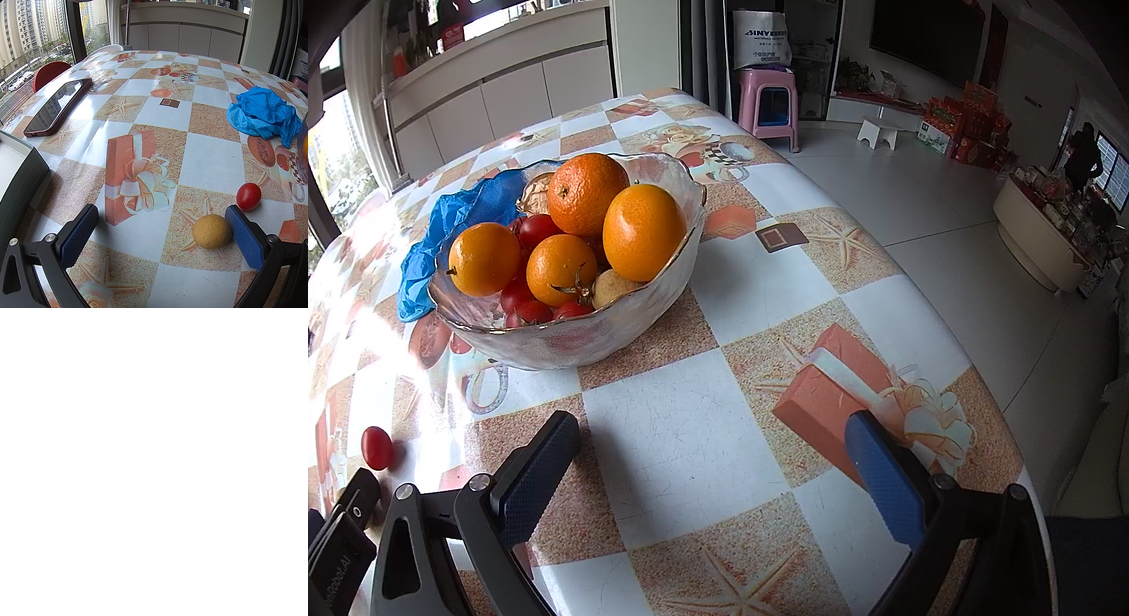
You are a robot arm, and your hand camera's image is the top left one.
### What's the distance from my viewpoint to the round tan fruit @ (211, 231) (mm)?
approx. 83 mm

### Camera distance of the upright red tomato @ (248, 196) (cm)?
approx. 9.8 cm

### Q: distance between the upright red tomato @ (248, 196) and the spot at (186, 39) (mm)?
approx. 1482 mm

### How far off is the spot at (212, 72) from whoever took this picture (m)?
approx. 0.294 m

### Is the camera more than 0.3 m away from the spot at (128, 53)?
yes

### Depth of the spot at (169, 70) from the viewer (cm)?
approx. 29.3 cm

